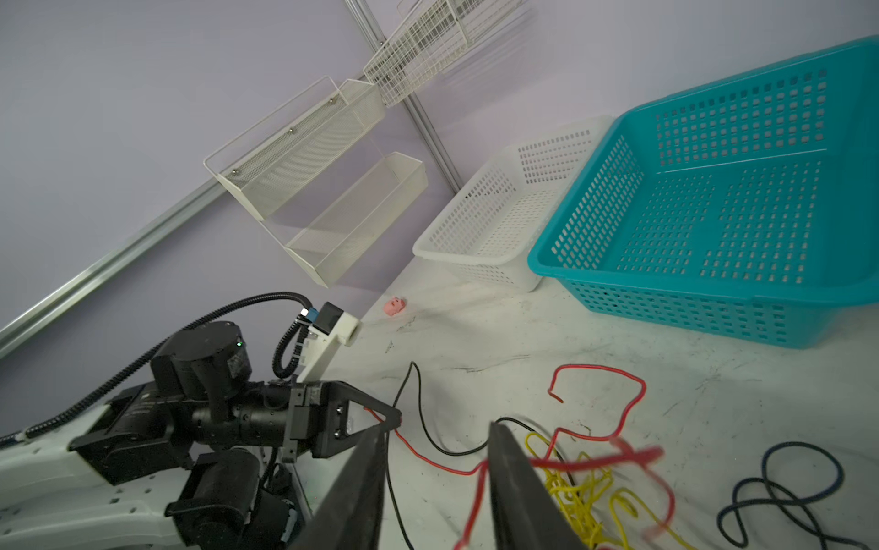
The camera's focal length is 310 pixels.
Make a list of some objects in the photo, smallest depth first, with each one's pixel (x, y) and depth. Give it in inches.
1. yellow rope: [576, 503], 10.6 in
2. teal plastic basket: [745, 206], 15.0 in
3. white plastic basket: [270, 162], 24.9 in
4. small pink object: [394, 306], 26.2 in
5. white plastic basket: [488, 230], 26.7 in
6. white plastic basket: [330, 245], 28.0 in

